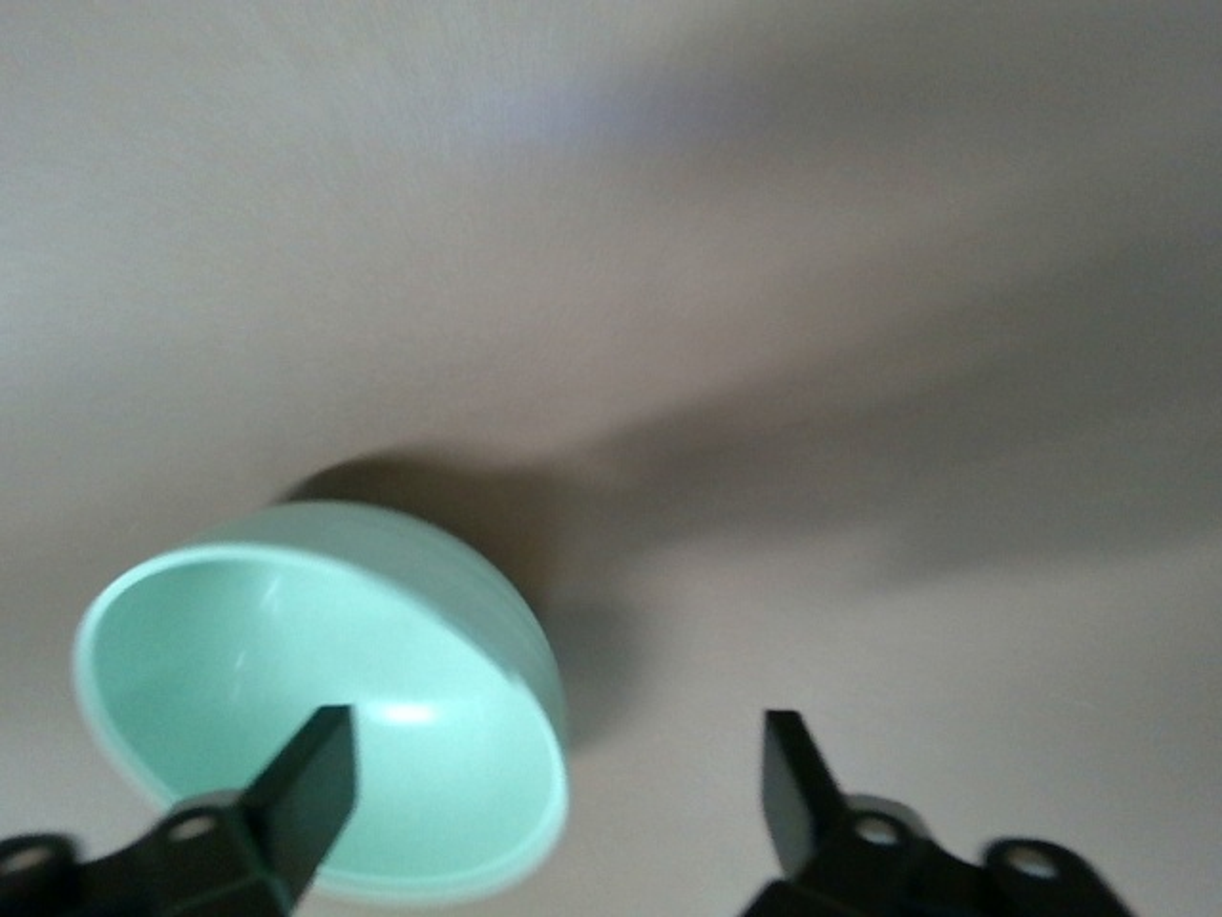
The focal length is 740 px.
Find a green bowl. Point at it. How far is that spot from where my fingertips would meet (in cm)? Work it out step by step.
Where the fingertips would meet: at (567, 730), depth ≈ 16.4 cm
Green bowl: at (302, 606), depth ≈ 23.3 cm
Ahead = object depth - fingertip depth = 23.3 - 16.4 = 6.9 cm
Right of the fingertips ≈ -8.8 cm
Down from the fingertips ≈ -1.4 cm
Total distance = sqrt(ahead^2 + right^2 + down^2) = sqrt(6.9^2 + (-8.8)^2 + (-1.4)^2) = 11.3 cm
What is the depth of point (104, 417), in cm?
22.6
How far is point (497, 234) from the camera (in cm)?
18.3
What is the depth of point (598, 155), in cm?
17.2
